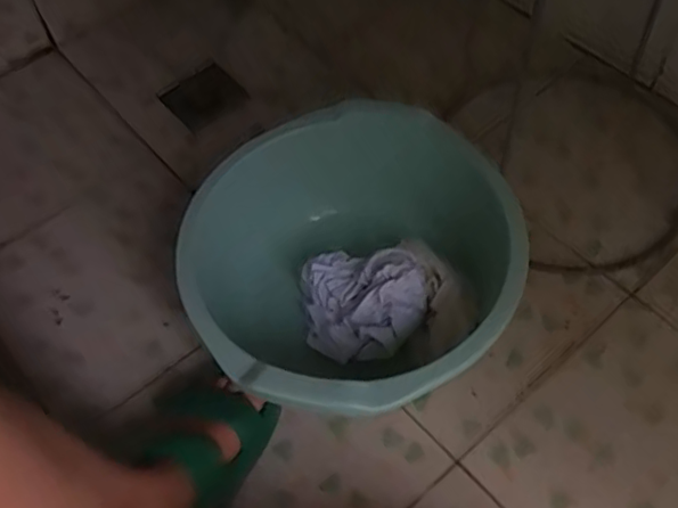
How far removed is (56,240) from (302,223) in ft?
1.159

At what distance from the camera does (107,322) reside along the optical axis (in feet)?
2.823

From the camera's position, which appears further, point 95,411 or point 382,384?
point 95,411

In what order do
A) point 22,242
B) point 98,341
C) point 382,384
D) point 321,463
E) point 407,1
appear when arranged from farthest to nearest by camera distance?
point 407,1, point 22,242, point 98,341, point 321,463, point 382,384

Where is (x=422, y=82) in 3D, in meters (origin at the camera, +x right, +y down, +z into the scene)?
(0.127, -0.261, 1.050)

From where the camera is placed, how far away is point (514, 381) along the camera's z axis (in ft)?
2.579

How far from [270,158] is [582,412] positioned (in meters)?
0.455

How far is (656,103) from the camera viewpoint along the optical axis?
3.279 ft

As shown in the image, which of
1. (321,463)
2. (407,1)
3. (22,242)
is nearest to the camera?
(321,463)

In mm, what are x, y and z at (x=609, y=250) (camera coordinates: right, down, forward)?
(341, -5, 866)

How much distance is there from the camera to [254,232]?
32.57 inches

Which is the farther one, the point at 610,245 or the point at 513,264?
the point at 610,245

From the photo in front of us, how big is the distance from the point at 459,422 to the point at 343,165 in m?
0.333

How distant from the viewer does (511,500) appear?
704 millimetres

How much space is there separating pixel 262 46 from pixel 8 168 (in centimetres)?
43.9

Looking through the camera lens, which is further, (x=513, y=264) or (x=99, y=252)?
(x=99, y=252)

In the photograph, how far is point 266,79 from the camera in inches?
45.58

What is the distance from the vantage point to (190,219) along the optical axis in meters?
0.783

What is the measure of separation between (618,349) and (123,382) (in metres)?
0.577

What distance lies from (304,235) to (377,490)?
1.026ft

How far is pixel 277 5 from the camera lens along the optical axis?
1.155 m

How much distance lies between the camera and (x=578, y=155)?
0.980m

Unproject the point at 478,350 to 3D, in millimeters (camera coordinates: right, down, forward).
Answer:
(132, 92, 656)
